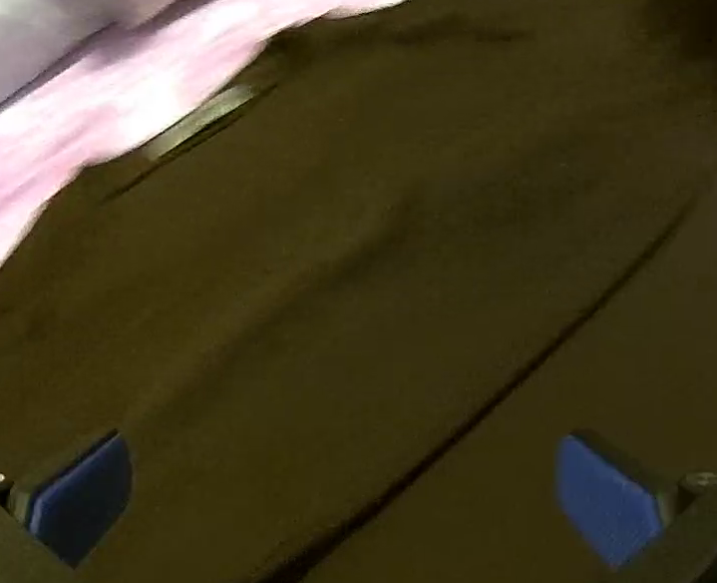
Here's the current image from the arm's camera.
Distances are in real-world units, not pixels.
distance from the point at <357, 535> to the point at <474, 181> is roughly 7.3 inches
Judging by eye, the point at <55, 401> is 14.0 inches from the camera.
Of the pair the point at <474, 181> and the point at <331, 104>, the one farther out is the point at <331, 104>.
